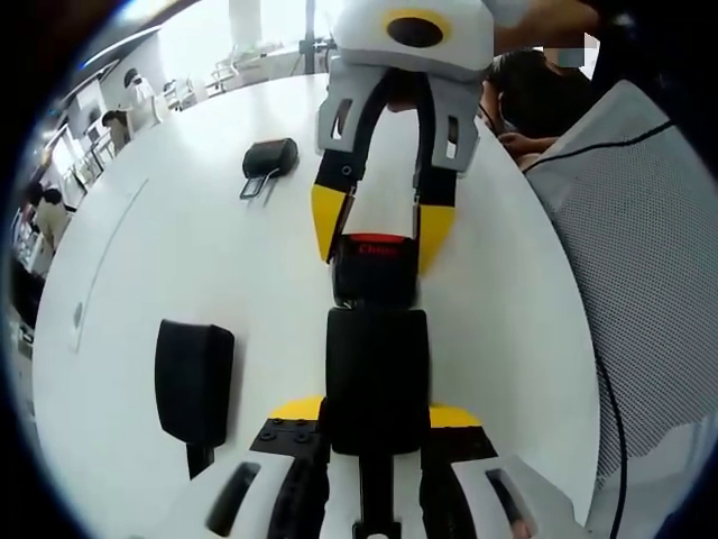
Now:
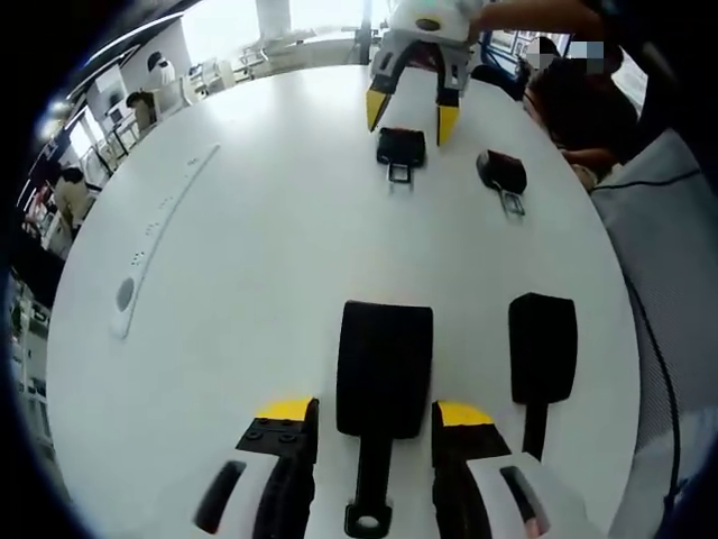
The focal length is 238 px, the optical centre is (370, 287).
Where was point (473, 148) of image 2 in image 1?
hidden
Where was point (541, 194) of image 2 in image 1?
hidden
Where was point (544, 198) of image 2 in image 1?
hidden
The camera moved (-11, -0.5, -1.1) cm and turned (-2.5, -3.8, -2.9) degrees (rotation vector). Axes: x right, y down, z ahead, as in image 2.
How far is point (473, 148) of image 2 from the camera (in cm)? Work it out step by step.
Match in image 1: hidden, so can't triangulate
Estimated depth ≈ 23.2 cm
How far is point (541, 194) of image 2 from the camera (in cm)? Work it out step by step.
Match in image 1: hidden, so can't triangulate
Estimated depth ≈ 20.6 cm
